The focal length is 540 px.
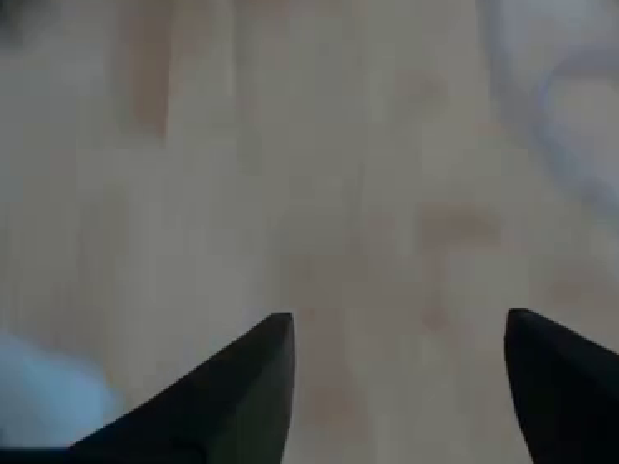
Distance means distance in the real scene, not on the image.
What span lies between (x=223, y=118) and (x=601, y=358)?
11.06 inches

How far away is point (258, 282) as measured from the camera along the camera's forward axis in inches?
10.11

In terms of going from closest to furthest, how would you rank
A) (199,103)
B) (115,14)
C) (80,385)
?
1. (80,385)
2. (199,103)
3. (115,14)

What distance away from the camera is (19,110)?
0.344 metres

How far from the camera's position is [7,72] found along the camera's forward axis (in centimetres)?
36.7

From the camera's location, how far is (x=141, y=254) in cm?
27.2

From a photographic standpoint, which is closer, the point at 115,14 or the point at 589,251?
the point at 589,251

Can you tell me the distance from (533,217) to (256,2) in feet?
0.839

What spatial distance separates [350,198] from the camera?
28.3 cm

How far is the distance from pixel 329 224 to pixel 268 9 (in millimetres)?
198

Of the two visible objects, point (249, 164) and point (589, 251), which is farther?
point (249, 164)

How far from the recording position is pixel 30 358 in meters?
0.242

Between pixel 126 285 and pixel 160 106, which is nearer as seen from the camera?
pixel 126 285

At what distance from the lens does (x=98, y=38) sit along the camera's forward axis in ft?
1.251

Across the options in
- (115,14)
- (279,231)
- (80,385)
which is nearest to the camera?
(80,385)

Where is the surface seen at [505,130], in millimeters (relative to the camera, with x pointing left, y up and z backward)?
(-114, 59, -302)

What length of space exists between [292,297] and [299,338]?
0.021 meters

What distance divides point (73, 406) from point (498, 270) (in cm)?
19.6

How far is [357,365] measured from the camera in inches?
9.00

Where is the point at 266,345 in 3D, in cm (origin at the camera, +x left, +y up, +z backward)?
(0.7, -1.8, -8.5)

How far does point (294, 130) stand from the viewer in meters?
0.316

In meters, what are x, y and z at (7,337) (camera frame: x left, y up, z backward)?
(0.137, -0.048, -0.252)

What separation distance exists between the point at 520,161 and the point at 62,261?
0.246 metres
